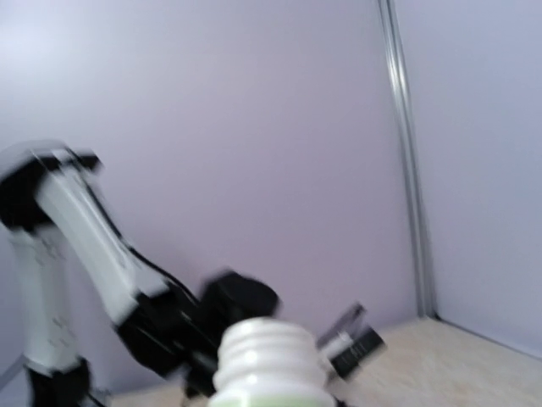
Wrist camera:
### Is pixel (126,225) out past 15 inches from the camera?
Yes.

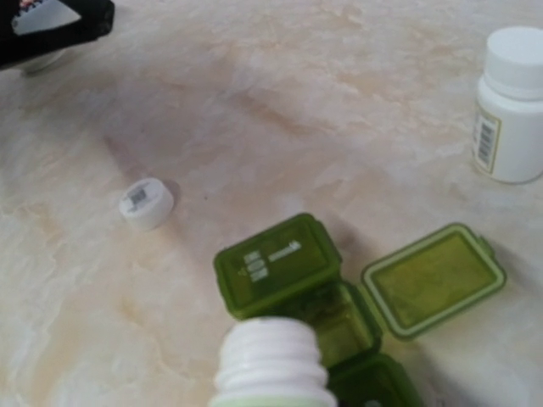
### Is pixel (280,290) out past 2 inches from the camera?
Yes.

